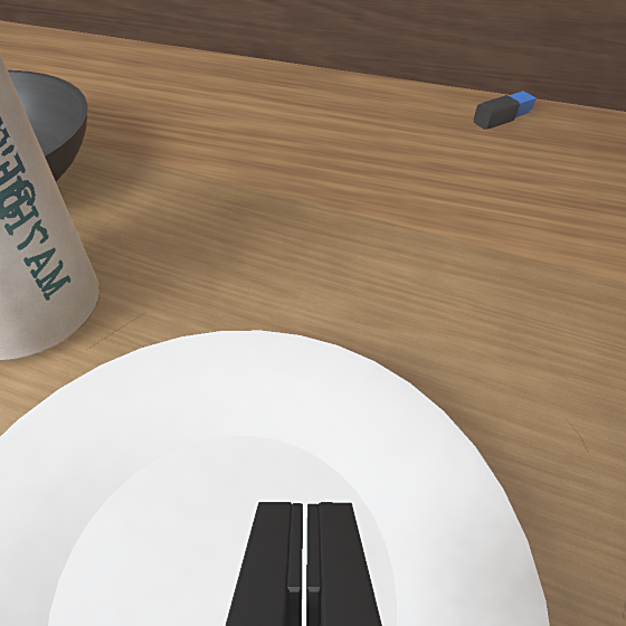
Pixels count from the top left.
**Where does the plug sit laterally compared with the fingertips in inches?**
5.5 in right

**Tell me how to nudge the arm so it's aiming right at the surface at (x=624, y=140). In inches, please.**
8.9 in right, 4.4 in up

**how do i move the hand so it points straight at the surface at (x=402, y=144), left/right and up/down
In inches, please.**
2.6 in right, 4.2 in up

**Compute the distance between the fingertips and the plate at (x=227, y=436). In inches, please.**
Around 3.5 in

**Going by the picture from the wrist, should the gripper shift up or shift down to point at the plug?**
Up

